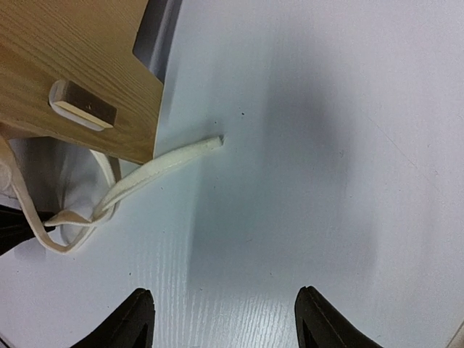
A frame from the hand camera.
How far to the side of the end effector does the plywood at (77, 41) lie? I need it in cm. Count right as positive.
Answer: -6.6
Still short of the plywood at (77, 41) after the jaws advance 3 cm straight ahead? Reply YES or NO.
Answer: YES.
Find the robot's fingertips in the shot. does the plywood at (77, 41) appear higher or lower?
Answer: Higher.
